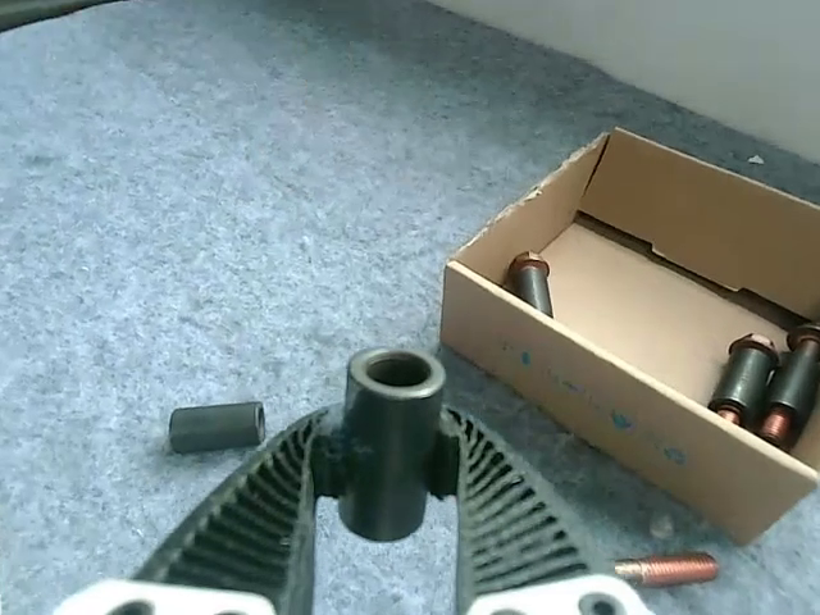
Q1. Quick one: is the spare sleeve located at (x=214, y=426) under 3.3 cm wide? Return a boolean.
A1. True

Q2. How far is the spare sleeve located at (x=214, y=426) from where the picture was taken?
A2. About 229 mm.

